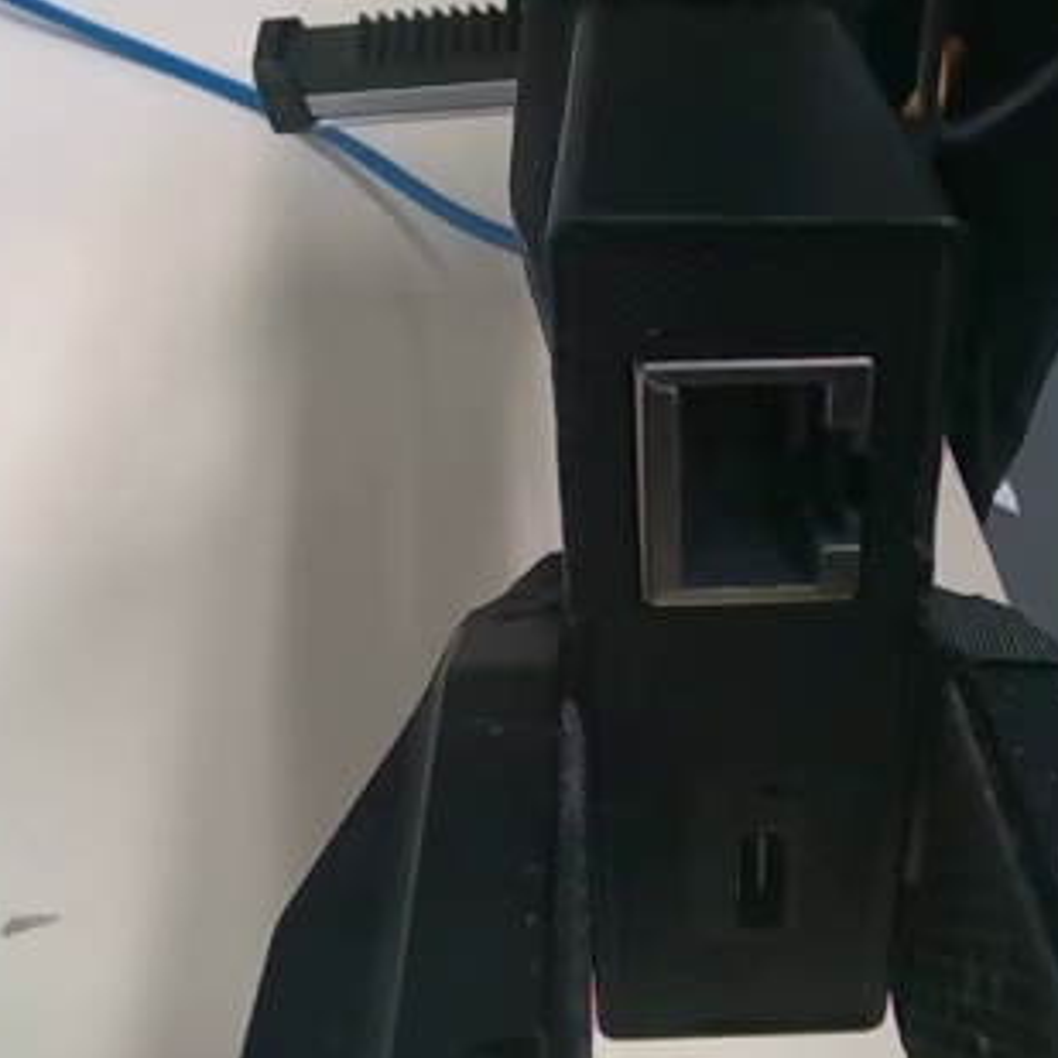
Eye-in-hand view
**In the real world, how wide is the empty port?**
0.5 inches.

**what depth is the empty port at**
3.0 inches.

